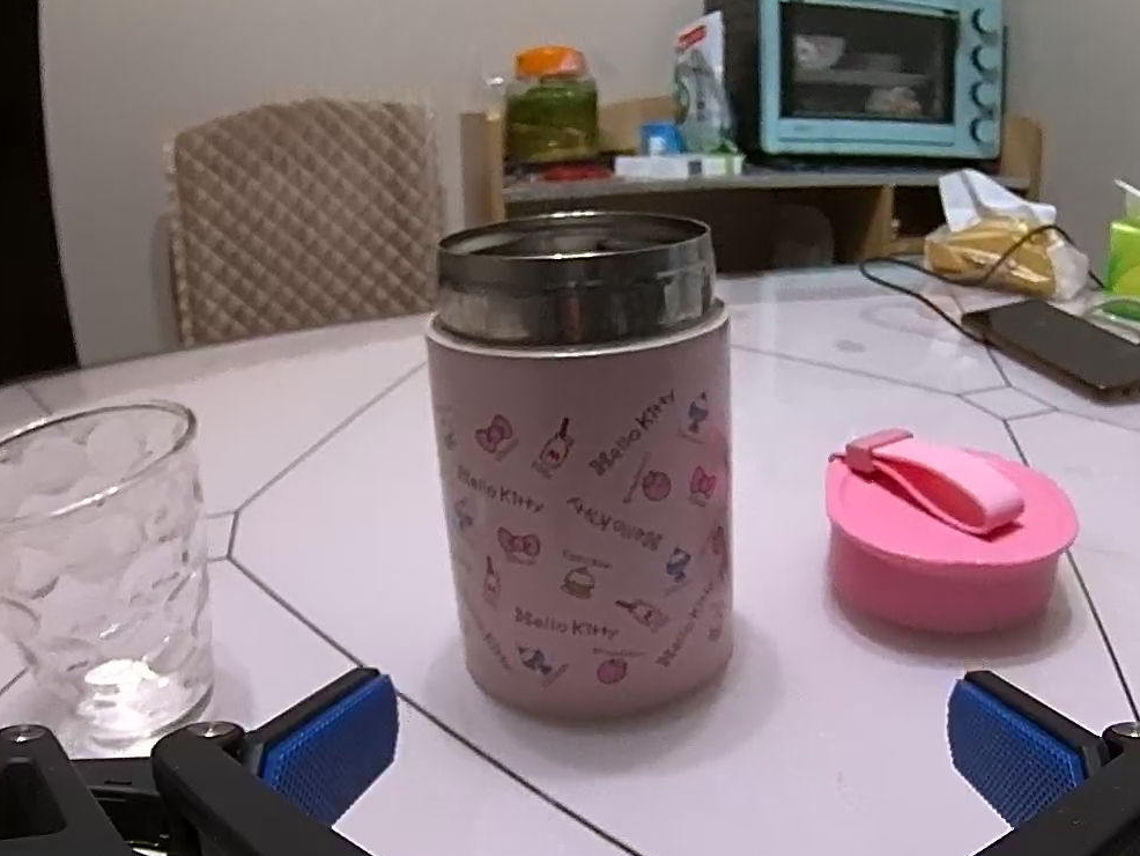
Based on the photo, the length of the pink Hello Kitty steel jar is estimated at 14 centimeters.
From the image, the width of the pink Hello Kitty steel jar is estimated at 7 centimeters.
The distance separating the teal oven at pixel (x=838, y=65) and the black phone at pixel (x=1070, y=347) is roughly 88 centimeters.
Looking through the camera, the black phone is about 50 centimeters away.
